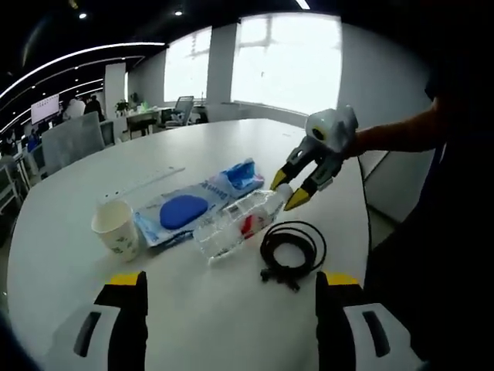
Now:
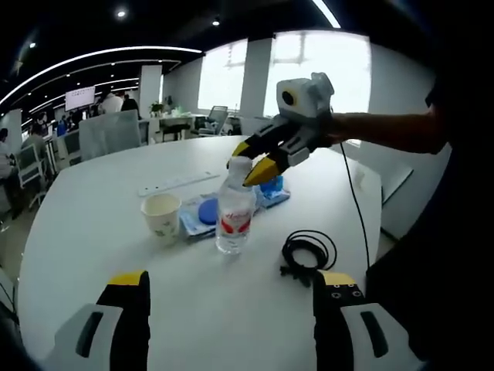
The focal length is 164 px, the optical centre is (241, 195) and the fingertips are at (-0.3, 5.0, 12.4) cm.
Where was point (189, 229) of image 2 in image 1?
[149, 239]
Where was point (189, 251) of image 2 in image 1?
[152, 264]
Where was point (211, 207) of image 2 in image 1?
[174, 208]
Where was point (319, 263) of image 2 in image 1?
[307, 261]
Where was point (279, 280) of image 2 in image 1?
[260, 286]
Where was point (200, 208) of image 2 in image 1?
[161, 210]
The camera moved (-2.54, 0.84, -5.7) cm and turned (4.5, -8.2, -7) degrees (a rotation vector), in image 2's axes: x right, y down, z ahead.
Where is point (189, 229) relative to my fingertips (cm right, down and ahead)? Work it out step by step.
Match in image 1: (149, 239)
Lens distortion: too large to triangulate
Depth ~ 31.9 cm
Right of the camera ~ -10.6 cm
Down from the camera ~ 6.8 cm
From the fingertips = (right, down, depth) - fingertips = (-10.6, 6.8, 31.9) - (-0.3, 5.0, 12.4) = (-10.3, 1.8, 19.5) cm
Between the fingers? no
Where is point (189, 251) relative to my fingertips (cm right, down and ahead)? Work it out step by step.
Match in image 1: (152, 264)
Lens distortion: too large to triangulate
Depth ~ 29.2 cm
Right of the camera ~ -10.0 cm
Down from the camera ~ 10.7 cm
From the fingertips = (right, down, depth) - fingertips = (-10.0, 10.7, 29.2) - (-0.3, 5.0, 12.4) = (-9.7, 5.7, 16.8) cm
Between the fingers? no
